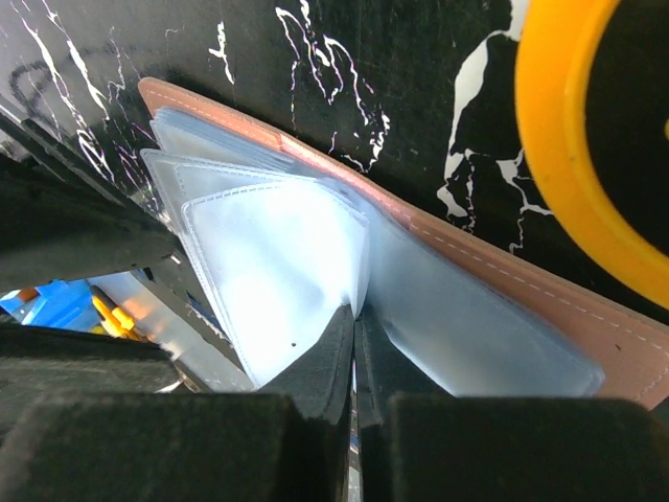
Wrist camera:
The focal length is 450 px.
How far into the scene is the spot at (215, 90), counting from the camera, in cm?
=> 12.9 centimeters
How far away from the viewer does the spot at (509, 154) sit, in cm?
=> 7.8 centimeters
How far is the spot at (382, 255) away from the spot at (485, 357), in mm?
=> 36 millimeters
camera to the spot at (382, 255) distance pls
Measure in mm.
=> 116 millimeters
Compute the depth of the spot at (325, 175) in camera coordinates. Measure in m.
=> 0.116 meters
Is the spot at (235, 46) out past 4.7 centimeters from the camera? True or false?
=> true
